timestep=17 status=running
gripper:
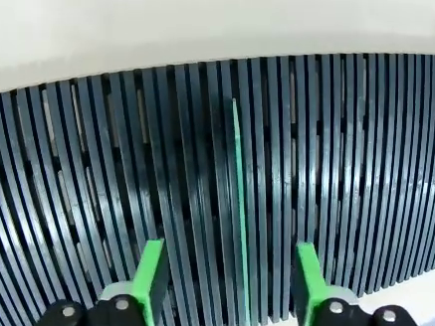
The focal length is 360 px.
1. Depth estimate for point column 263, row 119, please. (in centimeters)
19.0 centimeters.
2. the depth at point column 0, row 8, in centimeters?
15.7 centimeters.
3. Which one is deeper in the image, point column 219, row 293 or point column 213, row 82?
Point column 219, row 293.
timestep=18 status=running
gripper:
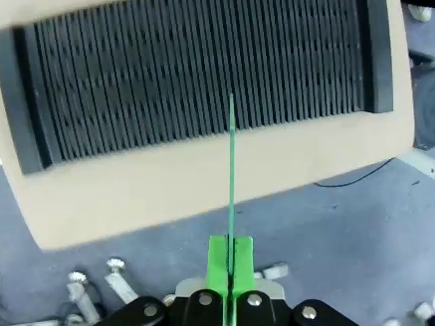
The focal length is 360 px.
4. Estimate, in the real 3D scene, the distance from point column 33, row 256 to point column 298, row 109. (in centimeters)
145.7 centimeters.
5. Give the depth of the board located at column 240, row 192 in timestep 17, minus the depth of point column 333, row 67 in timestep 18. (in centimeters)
-23.7 centimeters.
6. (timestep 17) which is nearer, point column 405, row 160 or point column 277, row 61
Point column 277, row 61.
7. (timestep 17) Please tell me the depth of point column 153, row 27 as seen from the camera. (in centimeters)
18.0 centimeters.
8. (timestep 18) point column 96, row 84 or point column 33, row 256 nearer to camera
Point column 96, row 84.
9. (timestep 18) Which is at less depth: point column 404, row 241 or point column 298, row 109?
Point column 298, row 109.
